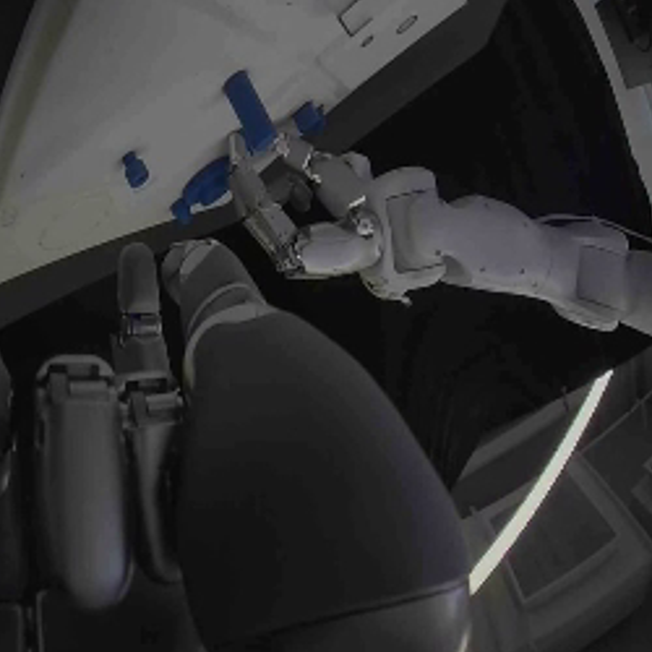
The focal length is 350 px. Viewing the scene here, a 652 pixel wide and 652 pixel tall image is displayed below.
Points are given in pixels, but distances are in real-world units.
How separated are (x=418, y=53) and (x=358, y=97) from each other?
0.315 feet

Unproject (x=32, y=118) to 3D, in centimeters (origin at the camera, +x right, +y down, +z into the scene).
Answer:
(-10.0, -6.3, 8.7)

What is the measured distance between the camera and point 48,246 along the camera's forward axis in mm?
198

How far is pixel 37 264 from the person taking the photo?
0.204m

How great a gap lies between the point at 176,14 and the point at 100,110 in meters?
0.046

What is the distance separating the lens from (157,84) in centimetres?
13.3

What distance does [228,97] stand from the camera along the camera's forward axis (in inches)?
7.03

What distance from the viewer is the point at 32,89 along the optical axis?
0.267ft

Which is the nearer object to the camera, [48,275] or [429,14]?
[48,275]

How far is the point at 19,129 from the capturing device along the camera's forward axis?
8.8cm

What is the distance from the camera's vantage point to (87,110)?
10.9 cm

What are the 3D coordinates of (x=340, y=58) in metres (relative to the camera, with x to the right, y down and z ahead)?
(0.022, -0.180, 0.273)

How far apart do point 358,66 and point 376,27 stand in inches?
2.67

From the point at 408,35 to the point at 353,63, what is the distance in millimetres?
69

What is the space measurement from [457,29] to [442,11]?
0.137 meters

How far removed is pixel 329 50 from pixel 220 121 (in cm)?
10.4

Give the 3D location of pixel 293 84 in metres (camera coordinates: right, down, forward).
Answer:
(-0.018, -0.158, 0.266)

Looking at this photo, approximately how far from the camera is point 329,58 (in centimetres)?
26.1

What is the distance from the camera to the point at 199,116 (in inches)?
7.39
